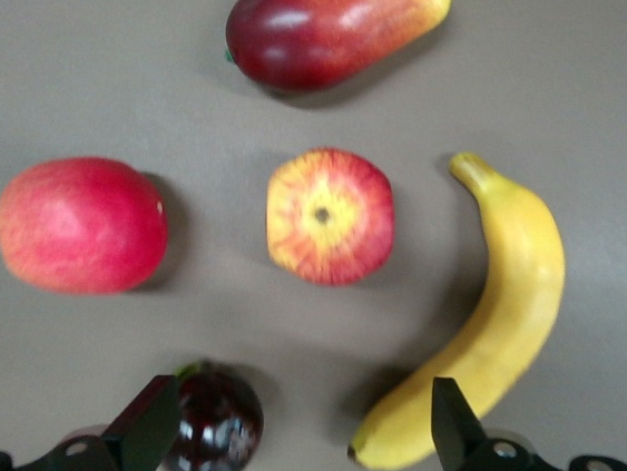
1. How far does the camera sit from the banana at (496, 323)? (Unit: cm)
23.0 cm.
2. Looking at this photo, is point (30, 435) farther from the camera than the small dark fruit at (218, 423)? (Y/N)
Y.
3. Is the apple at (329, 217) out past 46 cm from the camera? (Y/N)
N.
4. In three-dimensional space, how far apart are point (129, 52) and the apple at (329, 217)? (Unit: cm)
17.3 cm.
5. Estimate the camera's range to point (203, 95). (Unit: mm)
269 mm.
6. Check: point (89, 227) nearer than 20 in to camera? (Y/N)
Y.
